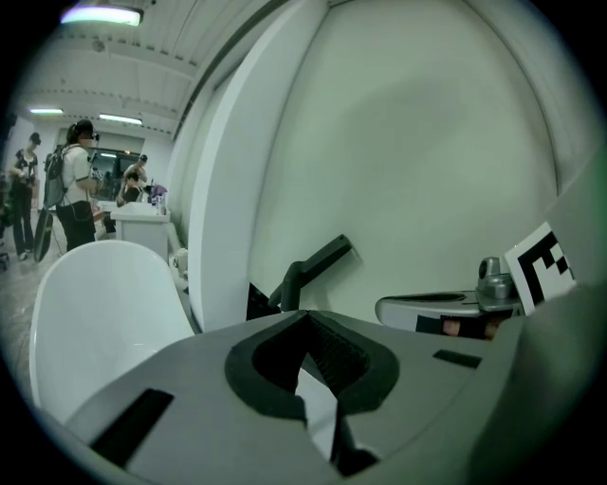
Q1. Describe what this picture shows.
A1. A fisheye view past a gripper with dark jaws shows a white chair, a pale wall, a black-and-white square marker, and several people standing in the background on the left.

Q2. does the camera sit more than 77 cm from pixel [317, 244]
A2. no

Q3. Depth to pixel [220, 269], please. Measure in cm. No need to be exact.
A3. 45

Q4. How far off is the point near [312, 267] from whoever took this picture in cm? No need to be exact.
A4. 29

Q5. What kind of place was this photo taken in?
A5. It was taken indoors, in a room with pale walls and bright ceiling lights.

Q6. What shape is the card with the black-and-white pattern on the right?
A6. It looks square.

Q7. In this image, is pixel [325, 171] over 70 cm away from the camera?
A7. no

